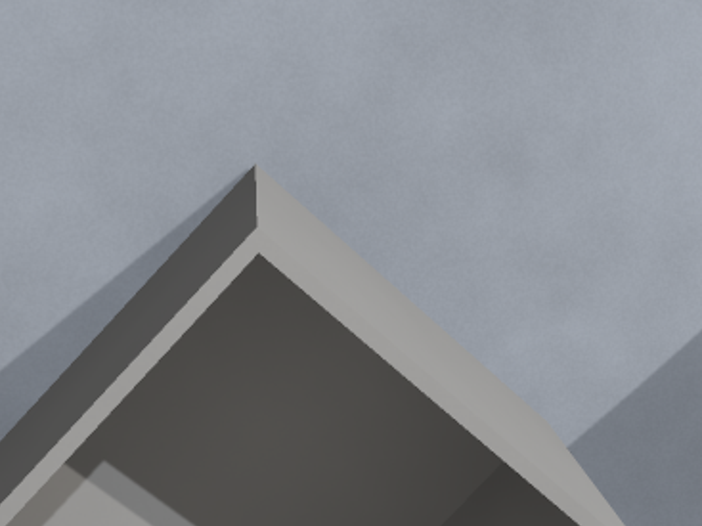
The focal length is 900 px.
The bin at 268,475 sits 0.202 m from the camera.
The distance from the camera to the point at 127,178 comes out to 0.187 m.
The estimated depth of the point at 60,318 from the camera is 0.193 m.
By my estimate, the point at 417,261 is 0.198 m from the camera.
